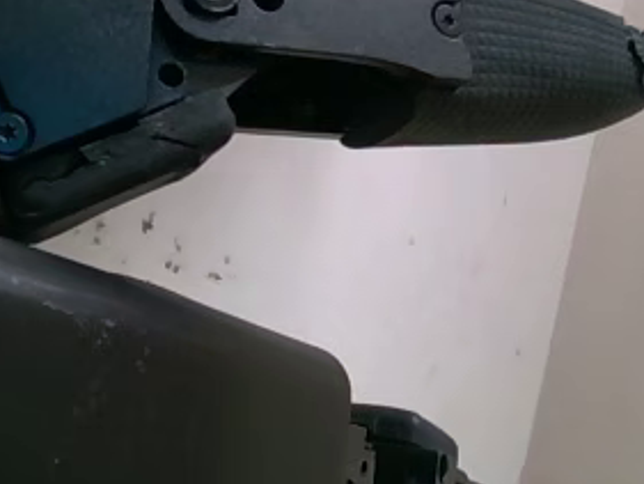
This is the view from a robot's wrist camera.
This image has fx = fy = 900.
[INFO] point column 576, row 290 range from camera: 710 millimeters
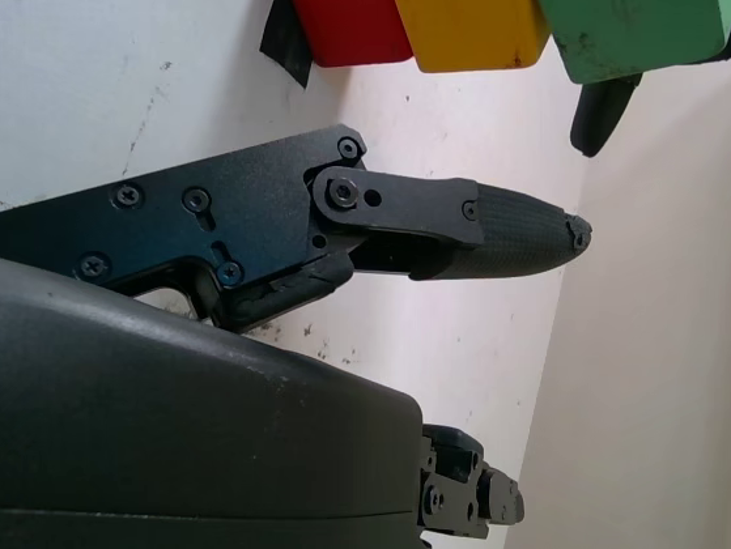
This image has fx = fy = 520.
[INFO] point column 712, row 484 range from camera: 564 millimeters
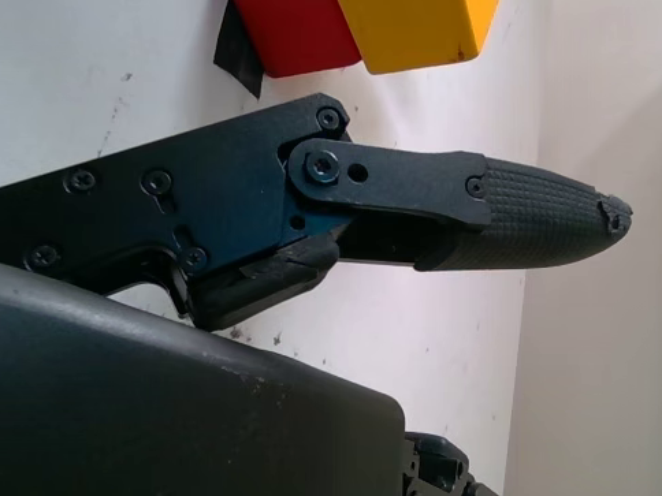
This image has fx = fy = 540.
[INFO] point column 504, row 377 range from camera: 607 millimeters
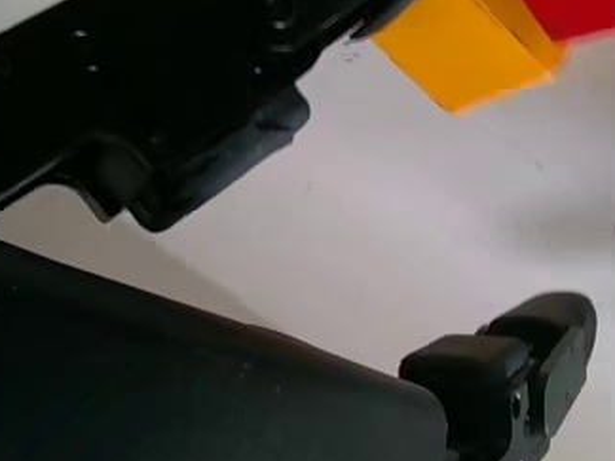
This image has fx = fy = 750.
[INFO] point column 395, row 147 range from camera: 381 millimeters
